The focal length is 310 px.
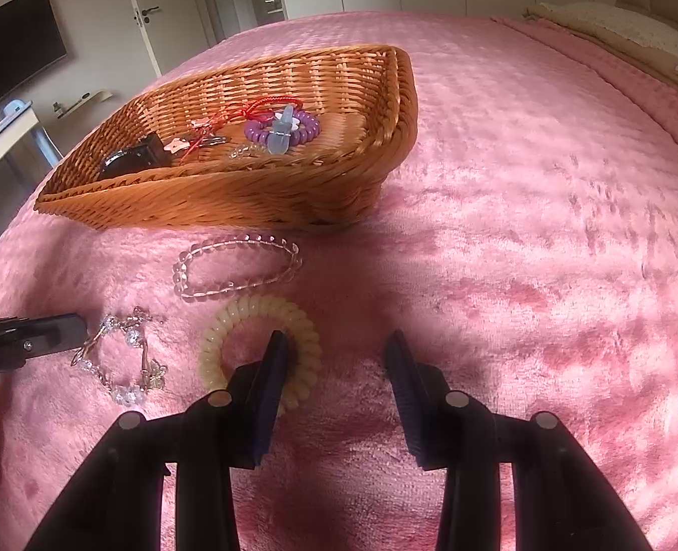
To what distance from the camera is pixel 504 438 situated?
0.067 metres

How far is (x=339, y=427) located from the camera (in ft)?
0.341

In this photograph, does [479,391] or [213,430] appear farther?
[479,391]

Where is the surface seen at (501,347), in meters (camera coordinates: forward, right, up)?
(0.113, 0.067, -0.030)

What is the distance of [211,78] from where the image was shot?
0.237m

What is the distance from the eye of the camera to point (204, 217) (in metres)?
0.167

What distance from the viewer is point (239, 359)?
0.407 ft

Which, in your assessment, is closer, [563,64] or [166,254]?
[166,254]

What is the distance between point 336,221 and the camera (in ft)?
0.508

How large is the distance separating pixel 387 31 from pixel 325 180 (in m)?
0.675

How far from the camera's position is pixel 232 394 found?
0.083m

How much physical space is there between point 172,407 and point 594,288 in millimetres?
211

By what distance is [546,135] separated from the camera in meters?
0.208

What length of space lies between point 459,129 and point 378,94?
0.071m

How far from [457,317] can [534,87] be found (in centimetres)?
36.4

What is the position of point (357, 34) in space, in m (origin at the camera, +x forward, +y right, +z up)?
(0.522, 0.039, 0.524)

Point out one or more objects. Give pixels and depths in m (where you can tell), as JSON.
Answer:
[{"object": "purple coil hair tie", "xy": [305, 135]}, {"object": "clear bead bracelet", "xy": [235, 267]}, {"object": "pink plush bedspread", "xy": [541, 242], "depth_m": 0.141}, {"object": "wicker basket", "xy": [341, 177], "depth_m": 0.102}, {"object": "cream coil hair tie", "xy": [260, 337]}, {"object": "crystal charm chain", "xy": [125, 357]}]

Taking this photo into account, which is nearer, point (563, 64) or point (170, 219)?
point (170, 219)
